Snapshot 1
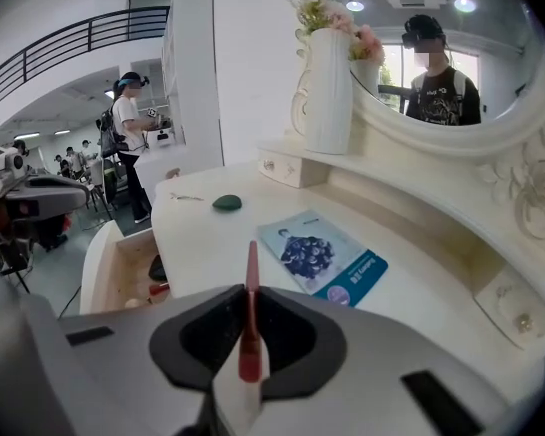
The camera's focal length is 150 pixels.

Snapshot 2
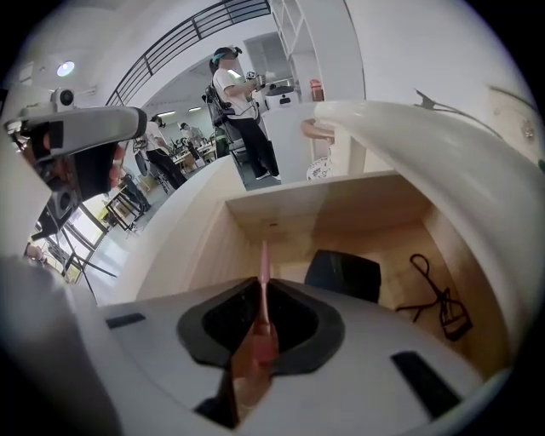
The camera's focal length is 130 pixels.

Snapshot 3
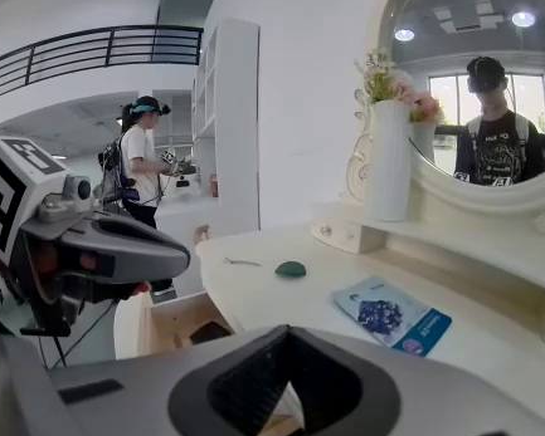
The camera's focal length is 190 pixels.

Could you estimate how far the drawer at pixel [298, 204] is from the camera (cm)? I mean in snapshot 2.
12cm
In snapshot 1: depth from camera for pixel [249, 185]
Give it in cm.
36cm
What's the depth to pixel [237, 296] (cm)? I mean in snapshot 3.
28cm
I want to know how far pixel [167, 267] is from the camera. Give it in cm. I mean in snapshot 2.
6cm
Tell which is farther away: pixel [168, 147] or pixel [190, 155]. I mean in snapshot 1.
Pixel [168, 147]
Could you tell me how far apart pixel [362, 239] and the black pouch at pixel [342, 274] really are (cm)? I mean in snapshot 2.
6cm
